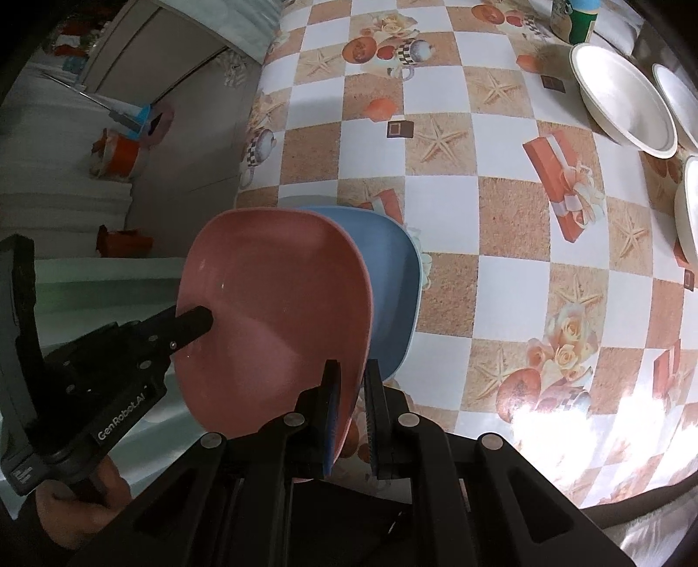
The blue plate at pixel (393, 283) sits 20.6 cm from the camera.
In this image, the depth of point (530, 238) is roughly 17.1 cm.
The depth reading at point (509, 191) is 17.3 cm.
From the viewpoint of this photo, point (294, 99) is 23.0 cm away.
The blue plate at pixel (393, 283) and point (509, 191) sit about 12.1 cm from each other.
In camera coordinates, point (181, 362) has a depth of 15.6 cm.
